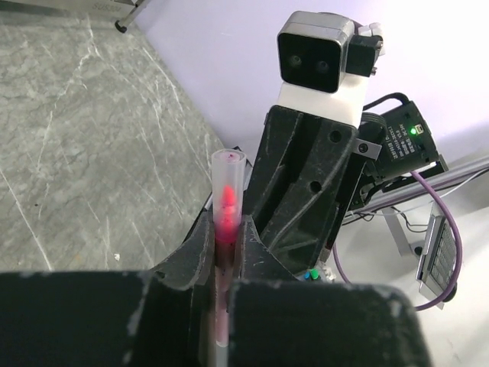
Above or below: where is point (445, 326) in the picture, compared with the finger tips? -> below
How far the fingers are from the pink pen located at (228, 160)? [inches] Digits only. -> 1.9
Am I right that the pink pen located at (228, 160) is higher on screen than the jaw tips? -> yes
